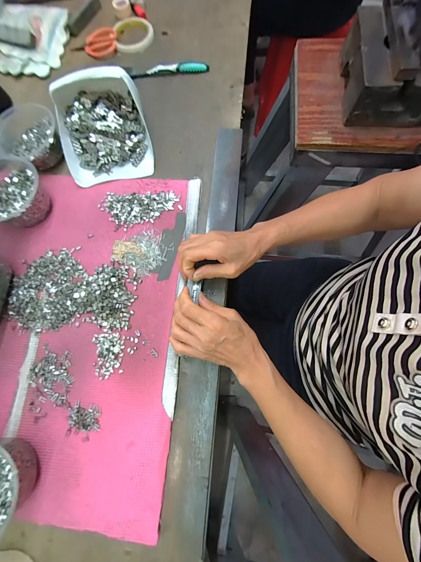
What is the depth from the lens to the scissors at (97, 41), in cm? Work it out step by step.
Opposite edges: (72, 49), (117, 49)
Real span across the line of sight ~ 10.2 cm
Apparent span = 117 - 72 = 45 px
Focal length ~ 230 px
Depth = focal length * real span / apparent span = 230 * 10.2 / 45 = 52.1 cm
